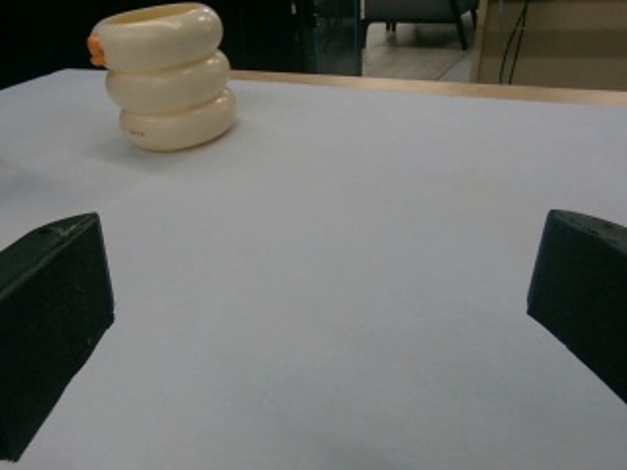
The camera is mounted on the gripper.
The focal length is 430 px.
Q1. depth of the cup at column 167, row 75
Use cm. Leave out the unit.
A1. 31.4

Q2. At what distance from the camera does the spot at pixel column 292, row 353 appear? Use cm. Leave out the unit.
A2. 17.3

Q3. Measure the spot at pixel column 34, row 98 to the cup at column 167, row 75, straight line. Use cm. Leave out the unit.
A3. 33.3

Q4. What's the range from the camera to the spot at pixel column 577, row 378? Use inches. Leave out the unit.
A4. 6.1

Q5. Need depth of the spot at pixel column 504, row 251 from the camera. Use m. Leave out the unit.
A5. 0.213

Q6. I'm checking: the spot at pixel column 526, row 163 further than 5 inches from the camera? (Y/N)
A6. Y

